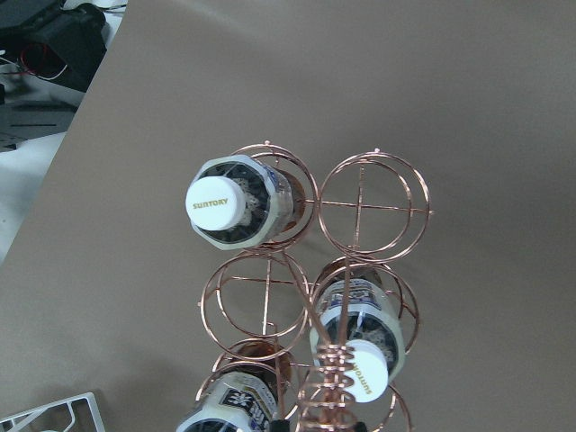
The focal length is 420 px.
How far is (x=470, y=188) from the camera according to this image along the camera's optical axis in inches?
19.33

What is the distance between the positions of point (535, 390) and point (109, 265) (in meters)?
0.539

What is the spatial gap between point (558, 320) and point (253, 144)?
0.414m

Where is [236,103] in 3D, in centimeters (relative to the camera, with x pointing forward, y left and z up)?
(50.8, 6.3, 14.0)

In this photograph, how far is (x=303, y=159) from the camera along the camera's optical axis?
0.505 m

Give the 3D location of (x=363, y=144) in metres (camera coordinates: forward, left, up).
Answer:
(0.499, -0.089, 0.088)

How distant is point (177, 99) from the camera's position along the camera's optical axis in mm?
513

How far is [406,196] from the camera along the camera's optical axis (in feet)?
1.633

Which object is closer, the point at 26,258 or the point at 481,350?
the point at 481,350

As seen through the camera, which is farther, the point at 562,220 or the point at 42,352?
the point at 42,352

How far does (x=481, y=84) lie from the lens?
19.11 inches

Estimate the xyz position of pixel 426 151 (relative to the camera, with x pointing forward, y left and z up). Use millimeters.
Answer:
(494, -162, 79)

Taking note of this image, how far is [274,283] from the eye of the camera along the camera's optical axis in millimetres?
509

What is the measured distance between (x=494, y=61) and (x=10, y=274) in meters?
0.650

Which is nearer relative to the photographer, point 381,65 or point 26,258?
point 381,65

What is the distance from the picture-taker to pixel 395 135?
0.496 meters

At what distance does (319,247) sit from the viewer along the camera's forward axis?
19.98 inches

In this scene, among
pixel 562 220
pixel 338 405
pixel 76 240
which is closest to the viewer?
pixel 338 405

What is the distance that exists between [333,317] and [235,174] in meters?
0.125

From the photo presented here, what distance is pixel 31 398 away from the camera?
541 mm

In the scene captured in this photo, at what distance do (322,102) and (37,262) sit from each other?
0.413 m

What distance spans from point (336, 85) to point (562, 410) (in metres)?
0.469

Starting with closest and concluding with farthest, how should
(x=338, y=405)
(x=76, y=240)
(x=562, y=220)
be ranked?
(x=338, y=405), (x=562, y=220), (x=76, y=240)
